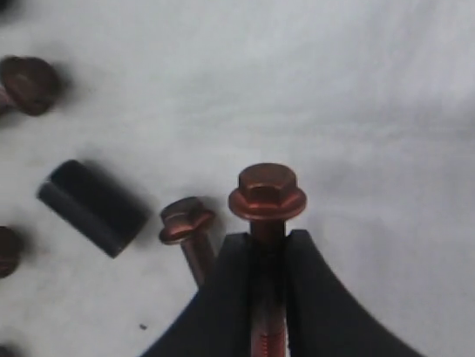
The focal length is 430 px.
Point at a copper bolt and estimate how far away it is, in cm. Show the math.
Pixel: (2, 244)
Endpoints: (1, 227), (1, 278)
Size in the image = 278 - 227 = 51 px
Physical size ≈ 1.8 cm
Depth = focal length × physical size / size in the image = 430 × 1.8 / 51 = 15.2 cm
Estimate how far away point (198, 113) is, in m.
0.145
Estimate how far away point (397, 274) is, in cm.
15.3
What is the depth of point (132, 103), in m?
0.146
